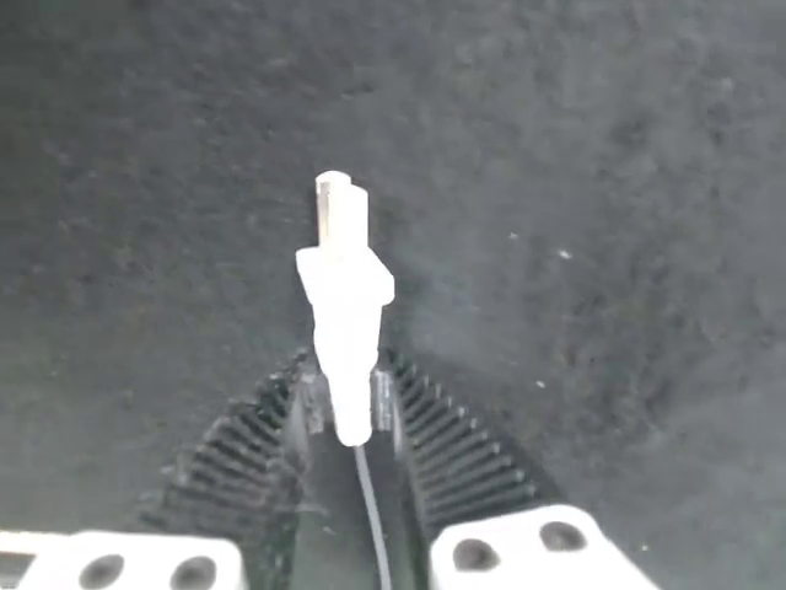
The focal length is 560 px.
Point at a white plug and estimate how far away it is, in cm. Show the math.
Position in the image: (348, 285)
Opposite edges: (323, 173), (370, 388)
Size in the image = √((370 − 323)² + (388 − 173)²) = 220 px
True size ≈ 4.6 cm
Distance from the camera = focal length × true size / size in the image = 560 × 4.6 / 220 = 11.7 cm
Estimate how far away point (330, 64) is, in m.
0.102
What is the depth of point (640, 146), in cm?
11.2
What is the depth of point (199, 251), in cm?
11.1
